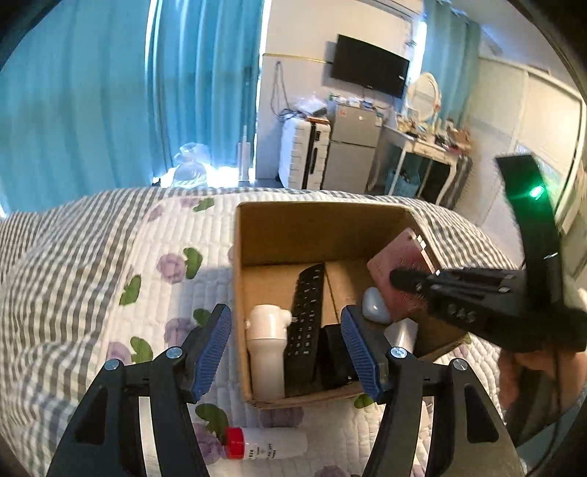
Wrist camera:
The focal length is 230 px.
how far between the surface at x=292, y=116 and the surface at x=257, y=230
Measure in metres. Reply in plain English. approx 1.59 meters
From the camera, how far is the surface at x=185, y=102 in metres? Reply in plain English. I'd say 1.49 meters.
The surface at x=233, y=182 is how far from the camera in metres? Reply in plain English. Approximately 1.97 meters.
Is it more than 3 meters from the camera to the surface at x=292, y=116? no
